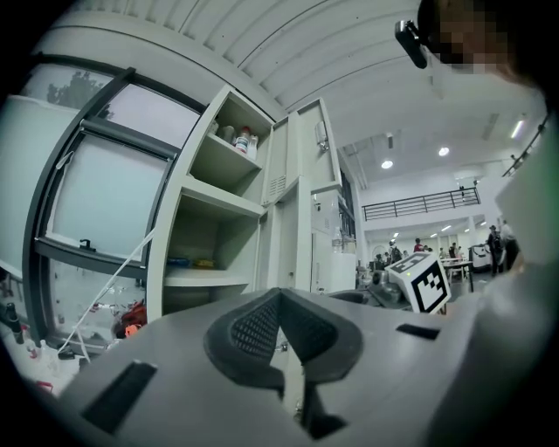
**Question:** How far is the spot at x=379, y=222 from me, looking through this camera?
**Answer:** approximately 514.7 cm

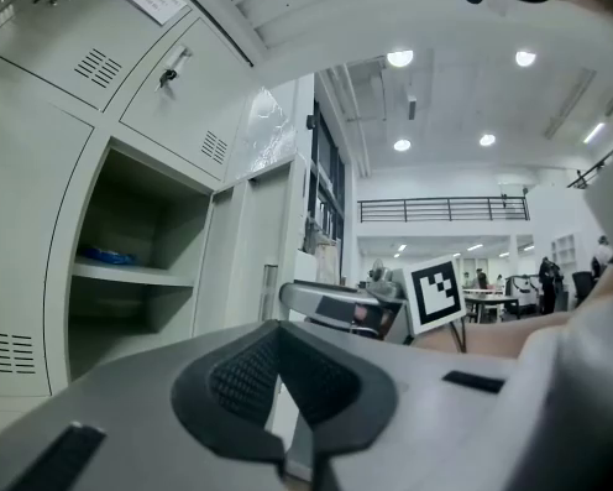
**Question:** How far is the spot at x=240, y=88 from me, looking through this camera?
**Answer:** approximately 42.8 cm

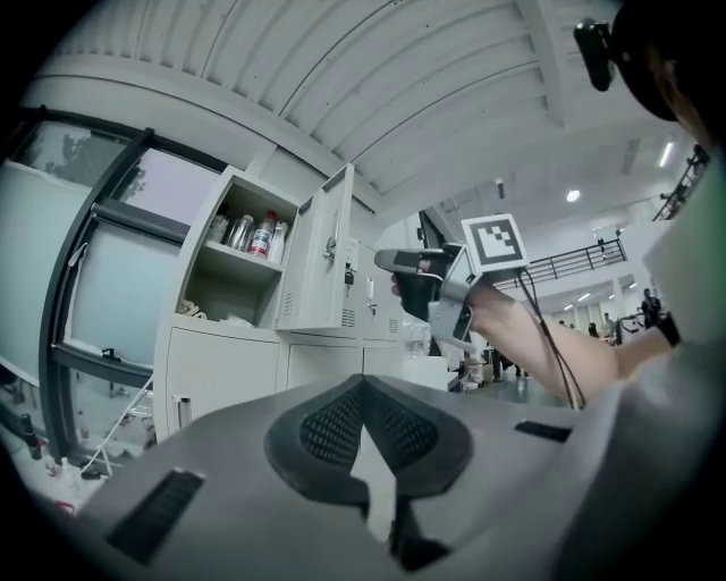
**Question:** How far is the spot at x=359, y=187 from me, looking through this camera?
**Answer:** approximately 145.5 cm

